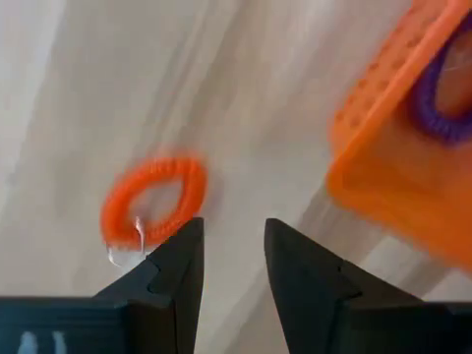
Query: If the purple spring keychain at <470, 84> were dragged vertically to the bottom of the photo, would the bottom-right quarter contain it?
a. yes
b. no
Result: a
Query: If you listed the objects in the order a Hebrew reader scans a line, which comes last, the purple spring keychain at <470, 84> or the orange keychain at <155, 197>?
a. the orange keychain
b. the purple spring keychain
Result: a
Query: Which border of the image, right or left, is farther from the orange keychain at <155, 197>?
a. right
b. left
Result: a
